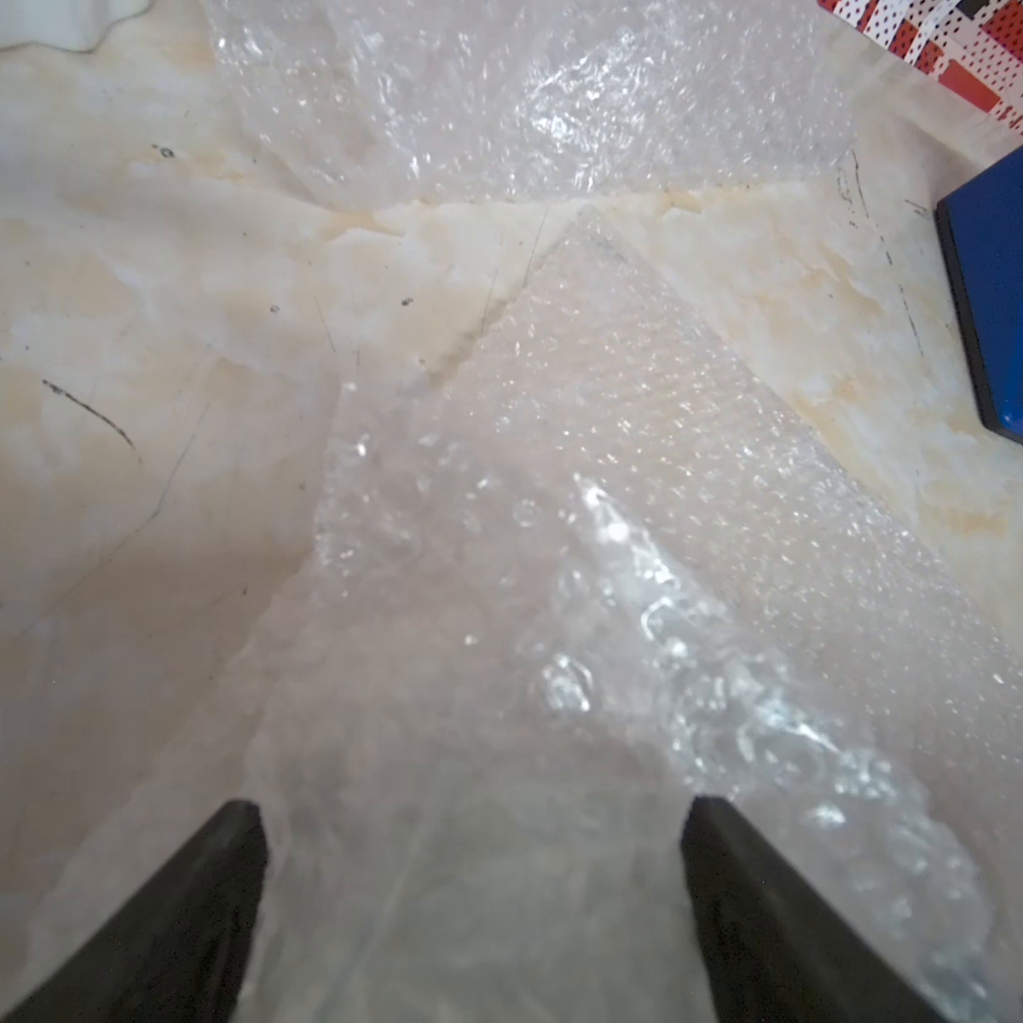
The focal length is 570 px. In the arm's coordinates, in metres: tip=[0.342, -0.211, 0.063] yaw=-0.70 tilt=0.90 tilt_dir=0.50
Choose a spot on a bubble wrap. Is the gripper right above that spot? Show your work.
Bubble wrap: pixel (431, 101)
Going straight down, the gripper lands at: (382, 798)
Offset right in the picture ≈ -0.010 m, after correcting for the viewing angle (in raw pixels, the point is right of the landing spot)
Offset up in the picture ≈ 0.152 m
Picture right, in the arm's axes = (cos(yaw), sin(yaw)) = (cos(-0.70), sin(-0.70)) = (0.765, -0.644)
Picture up, in the arm's axes = (-sin(yaw), cos(yaw)) = (0.644, 0.765)
Move = offset right × picture right + offset up × picture up = -0.010 × (0.765, -0.644) + 0.152 × (0.644, 0.765) = (0.090, 0.123) m
Goal = tip + move = (0.342, -0.211) + (0.090, 0.123) = (0.432, -0.088) m
Distance to move = √(0.090² + 0.123²) = 0.152 m
Lined up (within 0.02 m)? 0.152 ≥ 0.02, so no
